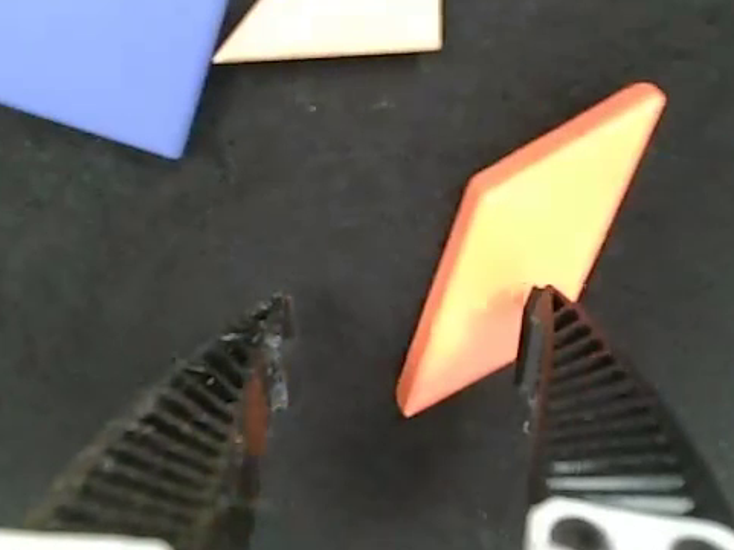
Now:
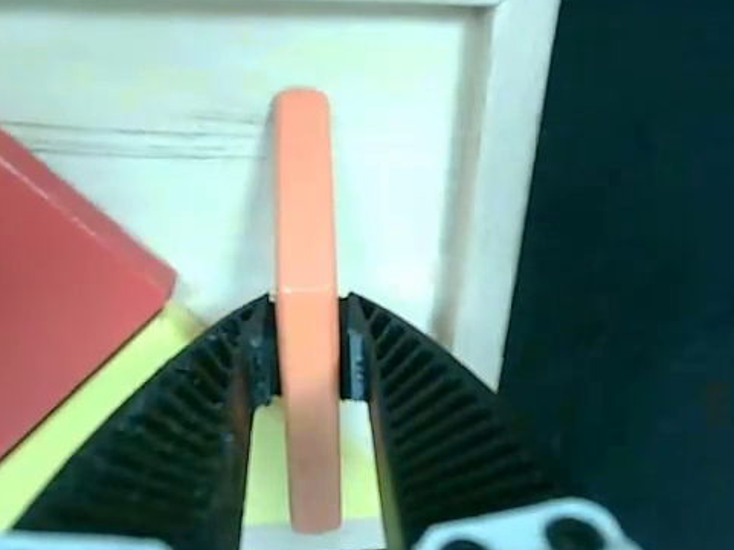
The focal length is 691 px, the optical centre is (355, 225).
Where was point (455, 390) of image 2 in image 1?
on the gripper
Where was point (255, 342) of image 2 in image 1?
on the gripper
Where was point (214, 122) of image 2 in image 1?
out of view
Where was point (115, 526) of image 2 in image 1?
on the gripper
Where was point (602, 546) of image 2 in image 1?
on the gripper
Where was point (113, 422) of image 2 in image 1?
on the gripper
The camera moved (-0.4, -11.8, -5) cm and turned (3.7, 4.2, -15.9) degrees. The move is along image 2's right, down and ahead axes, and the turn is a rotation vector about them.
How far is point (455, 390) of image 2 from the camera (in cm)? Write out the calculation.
Match in image 1: it moves with the camera, so can't triangulate
Depth: about 10.1 cm
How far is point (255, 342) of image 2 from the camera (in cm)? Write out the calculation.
Match in image 1: it moves with the camera, so can't triangulate
Depth: about 11.5 cm
